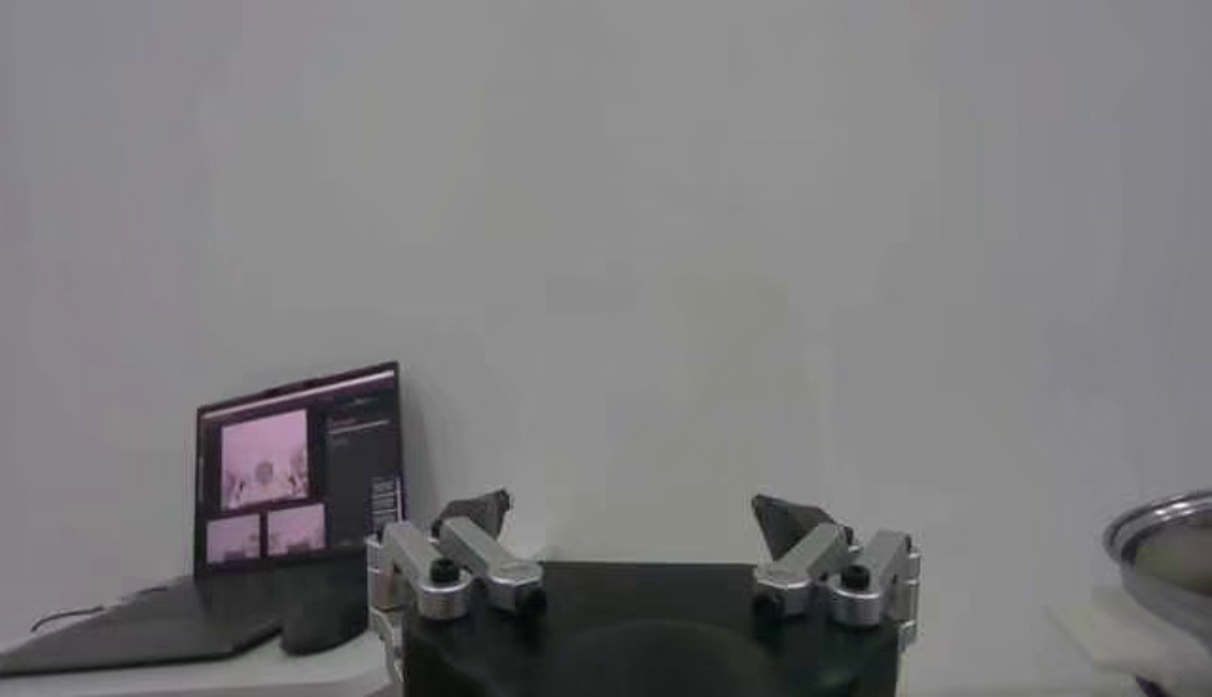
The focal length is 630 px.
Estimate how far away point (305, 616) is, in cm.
51.3
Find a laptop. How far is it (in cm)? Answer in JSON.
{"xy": [300, 459], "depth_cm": 84.4}
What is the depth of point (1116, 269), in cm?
59.6
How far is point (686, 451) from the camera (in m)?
0.725
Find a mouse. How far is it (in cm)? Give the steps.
Location: (326, 616)
Edge pixels: (322, 593), (325, 650)
Size in pixels = sqrt((325 - 322)^2 + (650 - 593)^2) = 57 px
Real size ≈ 4.8 cm
Distance = focal length * real size / size in pixels = 630 * 4.8 / 57 = 53.1 cm
